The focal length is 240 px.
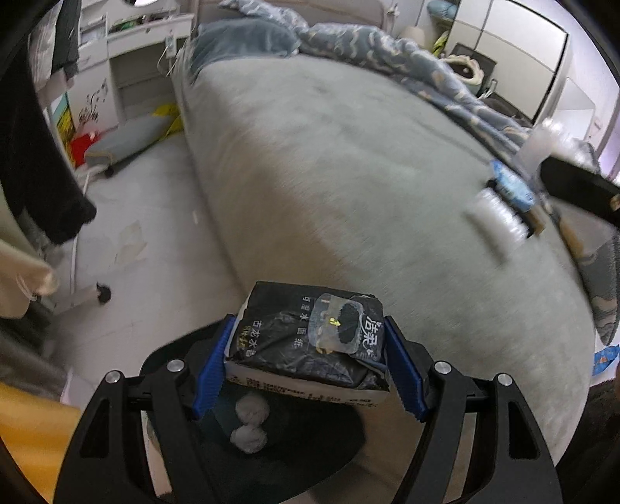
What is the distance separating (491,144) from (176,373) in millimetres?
648

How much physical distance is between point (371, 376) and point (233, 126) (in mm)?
376

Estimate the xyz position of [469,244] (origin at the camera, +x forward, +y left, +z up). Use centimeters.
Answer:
(17.3, -14.0, 1.1)

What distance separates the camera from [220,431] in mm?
353

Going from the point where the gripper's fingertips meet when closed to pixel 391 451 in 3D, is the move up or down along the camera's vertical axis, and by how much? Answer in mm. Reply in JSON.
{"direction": "down", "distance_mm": 148}

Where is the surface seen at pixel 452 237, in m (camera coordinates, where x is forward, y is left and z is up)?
(0.175, -0.123, 0.017)

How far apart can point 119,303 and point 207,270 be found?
0.924 ft

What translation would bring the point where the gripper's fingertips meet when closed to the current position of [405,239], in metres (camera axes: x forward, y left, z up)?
(0.042, -0.076, 0.048)

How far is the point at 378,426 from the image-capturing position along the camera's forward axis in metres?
0.170

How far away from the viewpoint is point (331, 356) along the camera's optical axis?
0.091m

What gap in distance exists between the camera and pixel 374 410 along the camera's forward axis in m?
0.172

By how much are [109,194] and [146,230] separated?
336mm

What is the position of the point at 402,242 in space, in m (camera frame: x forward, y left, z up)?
(0.171, -0.071, 0.011)

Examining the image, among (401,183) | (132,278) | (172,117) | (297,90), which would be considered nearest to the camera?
(401,183)

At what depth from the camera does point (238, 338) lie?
95 mm

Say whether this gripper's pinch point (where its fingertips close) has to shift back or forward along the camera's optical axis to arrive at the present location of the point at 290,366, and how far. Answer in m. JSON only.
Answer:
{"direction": "back", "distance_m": 0.043}

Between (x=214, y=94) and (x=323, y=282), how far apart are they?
19.52 inches

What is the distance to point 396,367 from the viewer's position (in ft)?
0.288

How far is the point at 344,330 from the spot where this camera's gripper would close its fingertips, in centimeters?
3.4

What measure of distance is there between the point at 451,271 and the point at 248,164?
0.858 ft

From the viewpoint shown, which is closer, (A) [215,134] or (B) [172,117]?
(A) [215,134]

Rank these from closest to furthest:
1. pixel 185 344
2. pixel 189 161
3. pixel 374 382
pixel 374 382
pixel 185 344
pixel 189 161

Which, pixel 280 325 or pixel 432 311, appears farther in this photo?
pixel 432 311

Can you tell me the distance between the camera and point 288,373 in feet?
0.283

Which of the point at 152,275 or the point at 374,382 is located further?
the point at 152,275

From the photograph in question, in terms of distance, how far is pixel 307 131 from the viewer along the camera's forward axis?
254 mm

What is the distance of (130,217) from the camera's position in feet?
2.140
